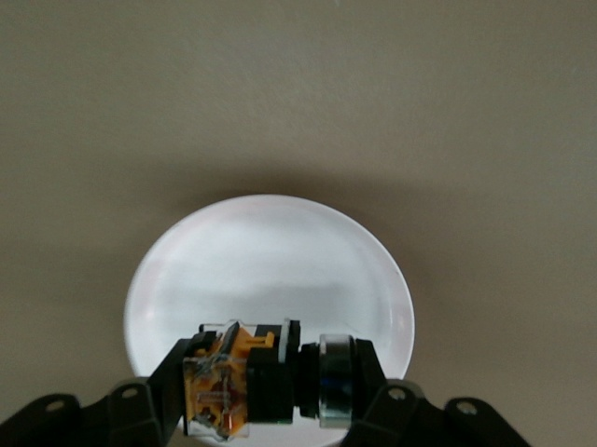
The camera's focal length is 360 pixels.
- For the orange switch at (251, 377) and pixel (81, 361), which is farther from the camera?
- pixel (81, 361)
